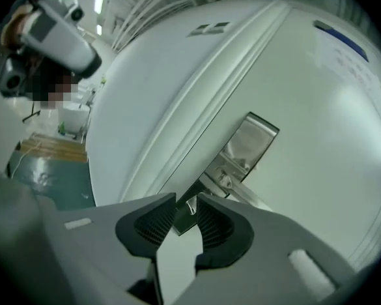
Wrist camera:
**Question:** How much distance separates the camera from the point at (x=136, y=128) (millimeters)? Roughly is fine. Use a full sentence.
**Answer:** The range from the camera to the point at (x=136, y=128) is 350 millimeters.

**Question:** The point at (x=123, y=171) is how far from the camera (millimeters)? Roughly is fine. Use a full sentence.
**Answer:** The point at (x=123, y=171) lies at roughly 356 millimeters from the camera.

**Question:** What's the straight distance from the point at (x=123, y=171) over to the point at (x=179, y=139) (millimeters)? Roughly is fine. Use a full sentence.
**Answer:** The distance from the point at (x=123, y=171) to the point at (x=179, y=139) is 301 millimeters.

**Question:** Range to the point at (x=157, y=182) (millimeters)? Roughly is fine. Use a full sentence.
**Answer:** The distance between the lens and the point at (x=157, y=182) is 258 millimeters.

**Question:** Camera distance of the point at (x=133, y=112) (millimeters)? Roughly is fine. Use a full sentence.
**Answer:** The distance between the lens and the point at (x=133, y=112) is 388 millimeters.

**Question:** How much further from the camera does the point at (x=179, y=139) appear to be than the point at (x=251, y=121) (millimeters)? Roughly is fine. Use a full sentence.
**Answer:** Depth-wise, the point at (x=179, y=139) exceeds the point at (x=251, y=121) by 70 millimeters.

